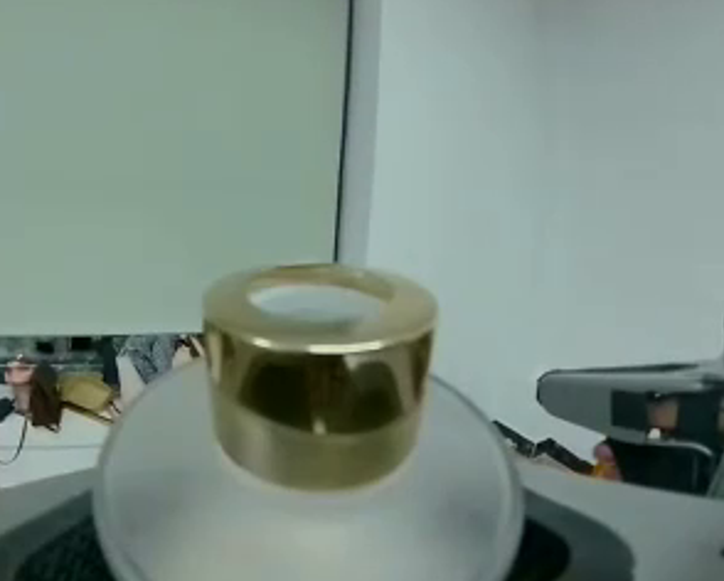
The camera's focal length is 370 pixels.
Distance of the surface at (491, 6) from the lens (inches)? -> Somewhere near 62 in.
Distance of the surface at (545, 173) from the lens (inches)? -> Somewhere near 75 in.
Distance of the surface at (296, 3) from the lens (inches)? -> Somewhere near 51 in.
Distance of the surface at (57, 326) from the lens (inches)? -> Somewhere near 42 in.
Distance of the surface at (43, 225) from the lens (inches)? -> Somewhere near 39 in.
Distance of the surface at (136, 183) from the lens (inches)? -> Somewhere near 45 in.
